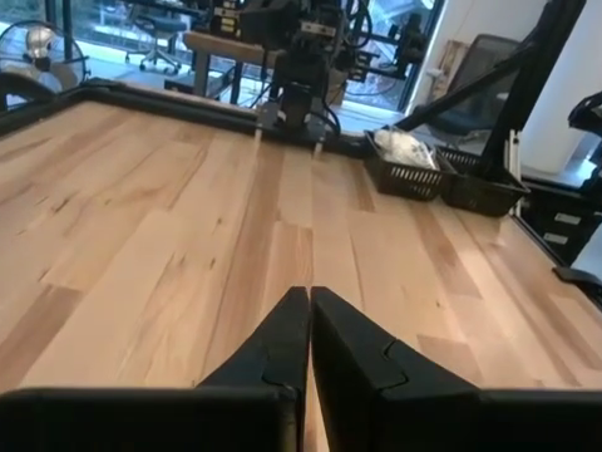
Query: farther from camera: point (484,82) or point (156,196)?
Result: point (484,82)
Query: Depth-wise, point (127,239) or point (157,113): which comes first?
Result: point (127,239)
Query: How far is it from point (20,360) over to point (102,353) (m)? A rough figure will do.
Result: 0.05 meters
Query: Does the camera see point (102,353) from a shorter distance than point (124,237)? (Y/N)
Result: Y
